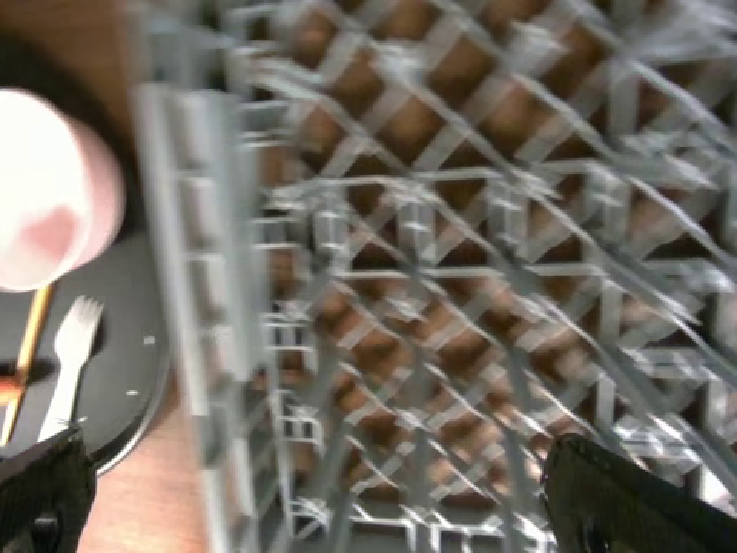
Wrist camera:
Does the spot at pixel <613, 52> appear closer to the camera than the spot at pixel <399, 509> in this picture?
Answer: yes
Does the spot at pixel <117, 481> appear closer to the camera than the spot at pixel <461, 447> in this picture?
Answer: no
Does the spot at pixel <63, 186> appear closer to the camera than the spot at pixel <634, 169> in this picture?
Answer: no
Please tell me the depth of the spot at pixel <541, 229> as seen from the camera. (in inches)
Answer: about 11.1 inches
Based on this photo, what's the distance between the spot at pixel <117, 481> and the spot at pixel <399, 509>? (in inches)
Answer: about 9.3 inches
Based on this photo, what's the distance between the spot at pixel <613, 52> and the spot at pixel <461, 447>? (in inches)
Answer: about 9.7 inches
